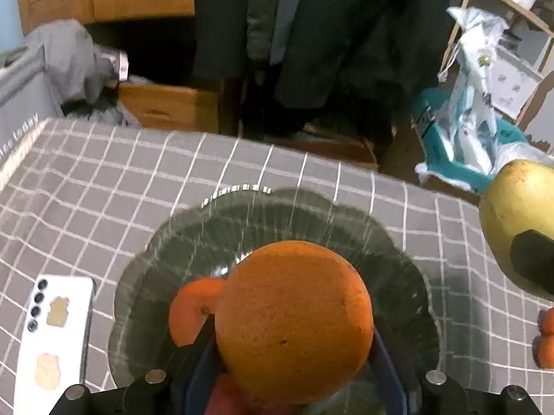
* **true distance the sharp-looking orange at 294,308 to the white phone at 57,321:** 24 centimetres
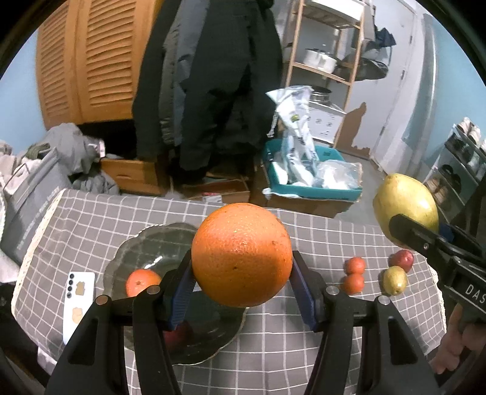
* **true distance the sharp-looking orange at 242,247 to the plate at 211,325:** 24 centimetres
